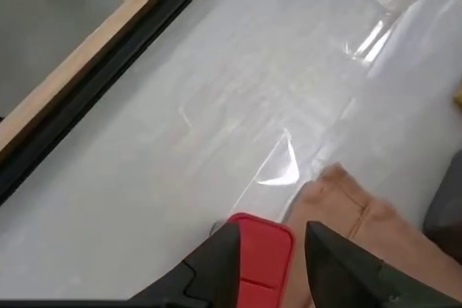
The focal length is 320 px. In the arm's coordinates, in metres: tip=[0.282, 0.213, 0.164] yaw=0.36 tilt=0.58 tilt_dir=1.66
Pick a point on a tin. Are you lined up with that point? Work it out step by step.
Tin: pixel (259, 269)
Spot straight below the gripper: (224, 246)
Error right in the picture ≈ 0.014 m
Error up in the picture ≈ -0.016 m
Picture right, in the arm's axes = (cos(yaw), sin(yaw)) = (cos(0.36), sin(0.36)) = (0.936, 0.352)
Picture up, in the arm's axes = (-sin(yaw), cos(yaw)) = (-0.352, 0.936)
Move = error right * picture right + error up * picture up = 0.014 * (0.936, 0.352) + (-0.016) * (-0.352, 0.936) = (0.019, -0.010) m
Target = tip + move = (0.282, 0.213) + (0.019, -0.010) = (0.301, 0.203) m
Distance to move = sqrt(0.019^2 + (-0.010)^2) = 0.021 m
Lined up (within 0.02 m)? 0.021 >= 0.02, so no
